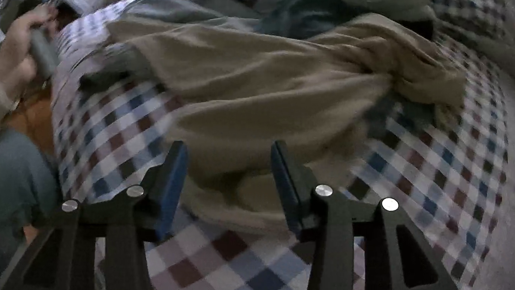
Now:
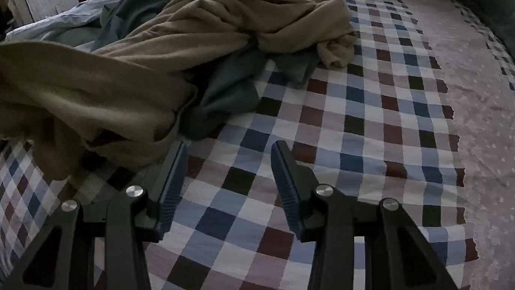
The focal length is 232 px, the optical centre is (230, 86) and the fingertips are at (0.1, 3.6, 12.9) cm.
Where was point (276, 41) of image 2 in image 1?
[409, 89]
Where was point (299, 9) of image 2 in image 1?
[435, 72]
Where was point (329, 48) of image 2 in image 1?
[442, 111]
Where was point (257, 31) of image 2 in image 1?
[401, 76]
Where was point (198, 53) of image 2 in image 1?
[368, 81]
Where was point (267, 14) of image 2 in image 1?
[413, 66]
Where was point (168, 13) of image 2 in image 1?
[350, 35]
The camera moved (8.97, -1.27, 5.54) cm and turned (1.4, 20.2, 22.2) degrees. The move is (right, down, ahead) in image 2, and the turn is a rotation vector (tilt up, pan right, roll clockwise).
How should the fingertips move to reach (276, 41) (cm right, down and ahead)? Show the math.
In image 1: (409, 89)
Lens distortion: too large to triangulate
Depth by eye ≈ 30.0 cm
Right of the camera ≈ 6.2 cm
Down from the camera ≈ -5.9 cm
Offset = (right, down, depth) - fingertips = (6.2, -5.9, 30.0) - (0.1, 3.6, 12.9) = (6.1, -9.5, 17.1) cm
Would the fingertips close on that exact spot? no
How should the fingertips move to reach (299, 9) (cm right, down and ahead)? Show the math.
In image 1: (435, 72)
Lens distortion: too large to triangulate
Depth by eye ≈ 29.0 cm
Right of the camera ≈ 9.4 cm
Down from the camera ≈ -10.3 cm
Offset = (right, down, depth) - fingertips = (9.4, -10.3, 29.0) - (0.1, 3.6, 12.9) = (9.3, -13.9, 16.1) cm
Would the fingertips close on that exact spot? no
